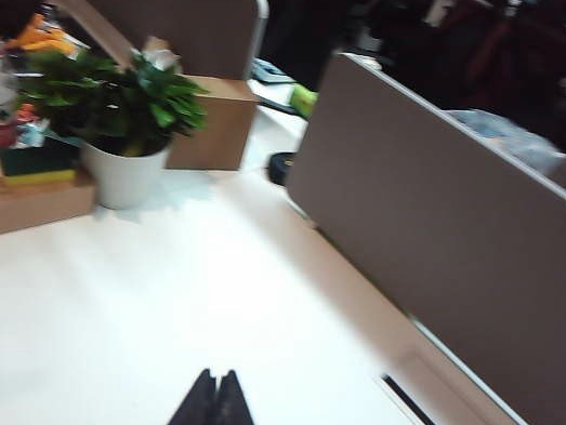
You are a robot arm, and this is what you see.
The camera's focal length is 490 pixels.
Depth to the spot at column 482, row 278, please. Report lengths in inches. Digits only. 28.9
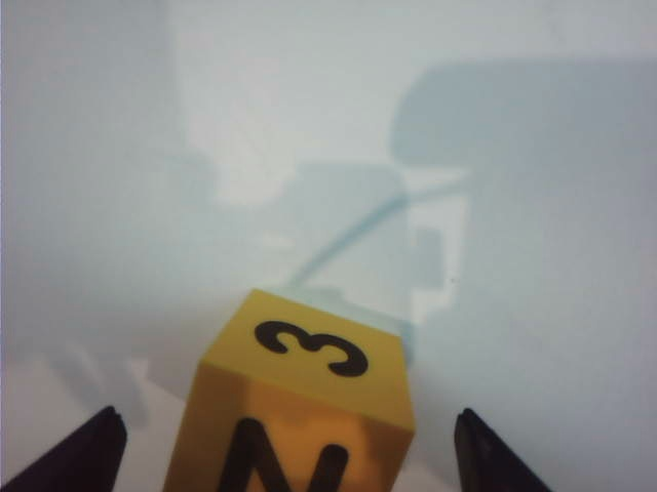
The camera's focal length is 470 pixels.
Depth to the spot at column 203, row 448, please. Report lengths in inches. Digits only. 4.1
